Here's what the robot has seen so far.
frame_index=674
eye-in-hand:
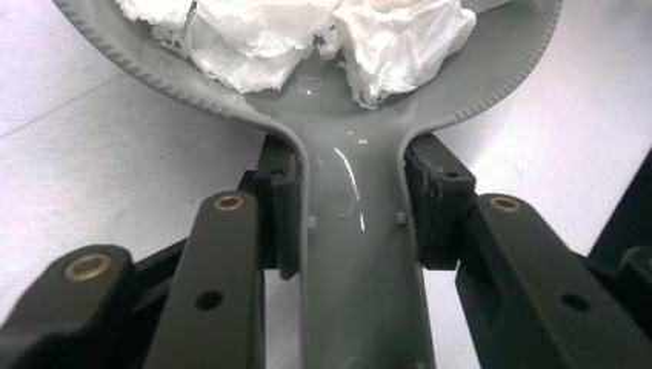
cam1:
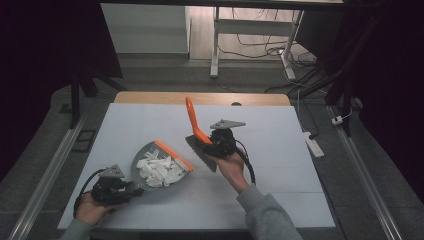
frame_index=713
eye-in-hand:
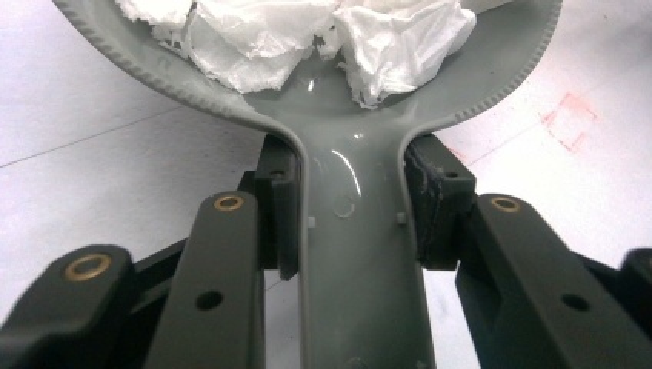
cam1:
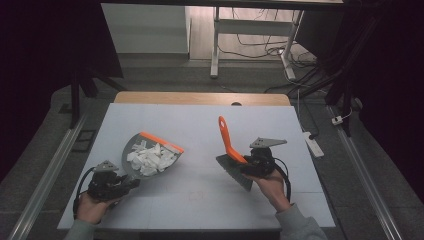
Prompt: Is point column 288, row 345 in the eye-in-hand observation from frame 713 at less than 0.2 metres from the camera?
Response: yep

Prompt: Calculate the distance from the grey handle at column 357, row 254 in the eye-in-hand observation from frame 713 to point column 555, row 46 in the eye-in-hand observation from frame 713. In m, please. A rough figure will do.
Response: 0.25 metres or so.

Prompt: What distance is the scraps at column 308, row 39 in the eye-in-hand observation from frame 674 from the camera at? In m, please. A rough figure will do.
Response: Roughly 0.12 metres.

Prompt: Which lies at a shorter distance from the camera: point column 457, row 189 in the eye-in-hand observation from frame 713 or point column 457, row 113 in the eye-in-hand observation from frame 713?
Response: Should be point column 457, row 189 in the eye-in-hand observation from frame 713.

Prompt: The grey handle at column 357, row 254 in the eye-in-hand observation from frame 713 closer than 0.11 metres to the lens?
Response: yep

